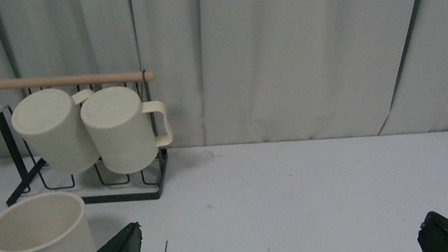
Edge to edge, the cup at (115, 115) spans 0.100 m.
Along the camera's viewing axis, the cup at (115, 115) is 0.423 m out.
